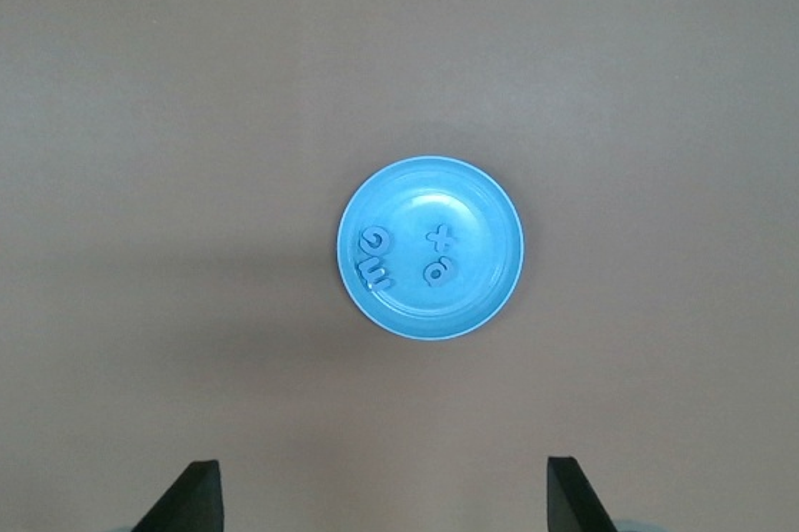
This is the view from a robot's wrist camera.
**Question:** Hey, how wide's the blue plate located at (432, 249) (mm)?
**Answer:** About 198 millimeters.

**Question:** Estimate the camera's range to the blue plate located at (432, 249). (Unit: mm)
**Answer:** Approximately 608 millimeters.

